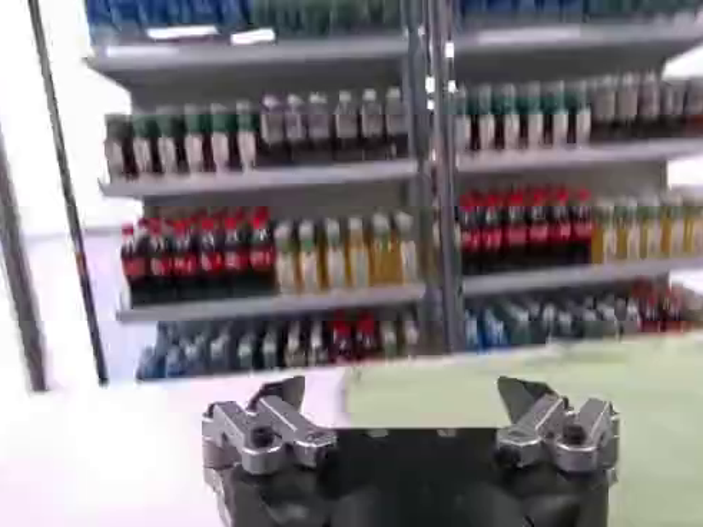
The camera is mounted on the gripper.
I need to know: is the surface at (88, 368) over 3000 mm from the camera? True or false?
false
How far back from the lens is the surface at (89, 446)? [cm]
53.2 cm from the camera.
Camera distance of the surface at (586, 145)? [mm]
Approximately 1401 mm.
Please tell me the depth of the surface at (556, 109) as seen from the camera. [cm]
It's roughly 138.4 cm from the lens.
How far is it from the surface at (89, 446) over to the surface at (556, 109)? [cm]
approx 140.7 cm
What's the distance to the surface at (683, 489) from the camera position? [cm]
37.6 cm or so.
